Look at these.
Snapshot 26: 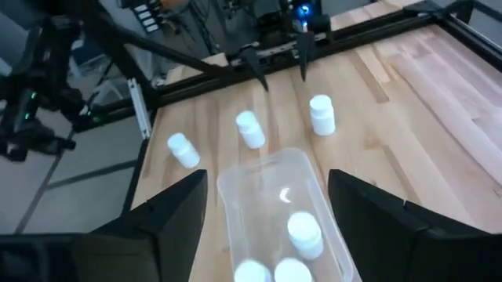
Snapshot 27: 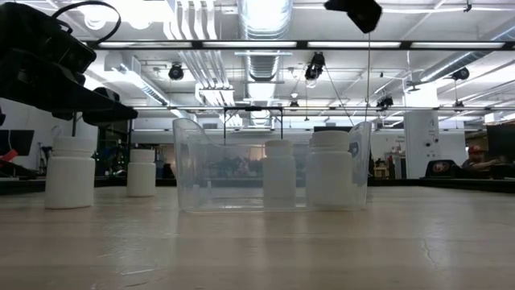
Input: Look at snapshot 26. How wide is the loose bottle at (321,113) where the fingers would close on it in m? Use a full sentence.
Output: In reality, the loose bottle at (321,113) is 0.040 m wide.
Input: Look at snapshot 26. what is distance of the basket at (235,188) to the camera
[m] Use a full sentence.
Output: The depth of the basket at (235,188) is 0.454 m.
